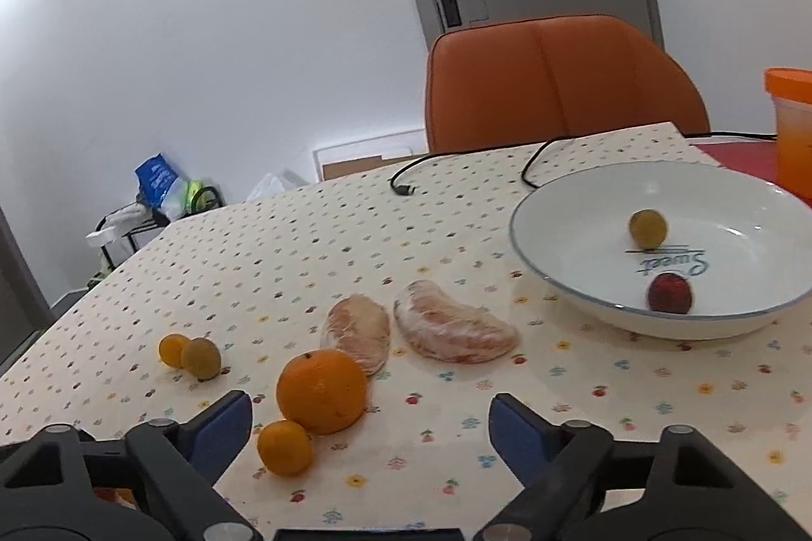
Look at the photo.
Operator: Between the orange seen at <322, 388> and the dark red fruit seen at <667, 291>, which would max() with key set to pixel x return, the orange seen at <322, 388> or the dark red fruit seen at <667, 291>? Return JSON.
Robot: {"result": "the dark red fruit"}
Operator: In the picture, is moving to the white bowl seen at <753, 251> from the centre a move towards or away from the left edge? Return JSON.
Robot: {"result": "away from"}
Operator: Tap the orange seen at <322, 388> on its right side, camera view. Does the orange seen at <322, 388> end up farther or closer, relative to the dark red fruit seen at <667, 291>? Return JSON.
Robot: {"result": "farther"}
